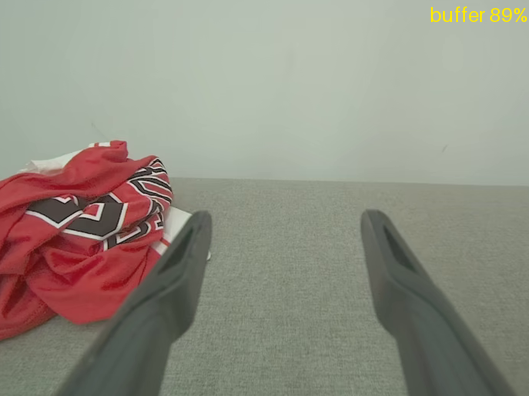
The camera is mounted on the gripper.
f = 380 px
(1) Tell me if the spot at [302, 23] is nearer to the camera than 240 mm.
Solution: Nope
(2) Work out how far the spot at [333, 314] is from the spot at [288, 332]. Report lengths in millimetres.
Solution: 36 mm
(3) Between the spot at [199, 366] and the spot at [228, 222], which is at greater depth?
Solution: The spot at [228, 222]
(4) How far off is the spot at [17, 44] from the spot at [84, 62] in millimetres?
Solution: 105 mm
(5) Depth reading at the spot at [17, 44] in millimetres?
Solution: 587 mm
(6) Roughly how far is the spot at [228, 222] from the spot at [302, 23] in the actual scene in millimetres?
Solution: 351 mm
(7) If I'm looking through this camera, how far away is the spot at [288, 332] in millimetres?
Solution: 250 mm
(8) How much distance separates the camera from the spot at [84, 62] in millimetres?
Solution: 594 mm
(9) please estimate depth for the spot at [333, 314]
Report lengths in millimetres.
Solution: 262 mm
